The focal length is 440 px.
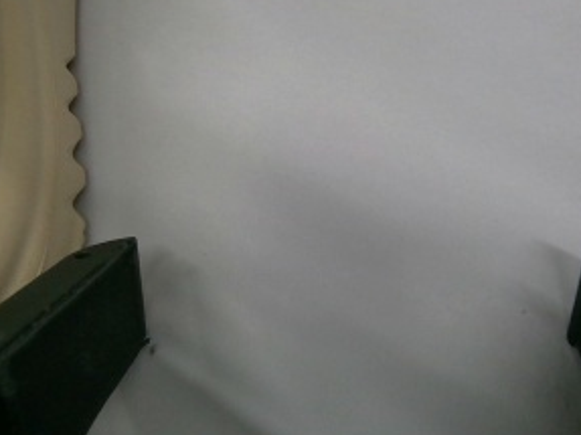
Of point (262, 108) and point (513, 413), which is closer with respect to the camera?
point (513, 413)

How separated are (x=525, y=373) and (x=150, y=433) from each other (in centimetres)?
9.8

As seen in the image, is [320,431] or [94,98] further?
[94,98]

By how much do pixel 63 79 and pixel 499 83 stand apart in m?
0.131

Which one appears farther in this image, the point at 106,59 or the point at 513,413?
the point at 106,59

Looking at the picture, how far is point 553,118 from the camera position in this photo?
126 millimetres

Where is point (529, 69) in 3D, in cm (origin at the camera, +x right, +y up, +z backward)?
(7.4, 4.6, -13.3)

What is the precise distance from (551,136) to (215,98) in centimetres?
10.1

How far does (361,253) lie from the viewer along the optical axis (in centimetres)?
11.9

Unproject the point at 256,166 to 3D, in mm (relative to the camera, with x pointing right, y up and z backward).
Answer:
(-10, 15, -129)

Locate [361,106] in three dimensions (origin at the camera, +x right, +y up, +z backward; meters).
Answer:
(0.021, 0.033, -0.131)

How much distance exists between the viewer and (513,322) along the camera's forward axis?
0.362ft

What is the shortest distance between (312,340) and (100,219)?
71mm

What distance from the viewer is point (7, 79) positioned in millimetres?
113

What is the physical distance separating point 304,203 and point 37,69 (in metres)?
0.082

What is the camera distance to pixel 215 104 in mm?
137

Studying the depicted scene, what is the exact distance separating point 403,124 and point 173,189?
2.76 inches

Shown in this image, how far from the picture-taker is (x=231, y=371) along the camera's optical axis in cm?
11.7

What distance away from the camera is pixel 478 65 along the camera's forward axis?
134mm

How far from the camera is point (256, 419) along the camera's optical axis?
110 mm

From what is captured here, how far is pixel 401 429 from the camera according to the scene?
10.9 centimetres
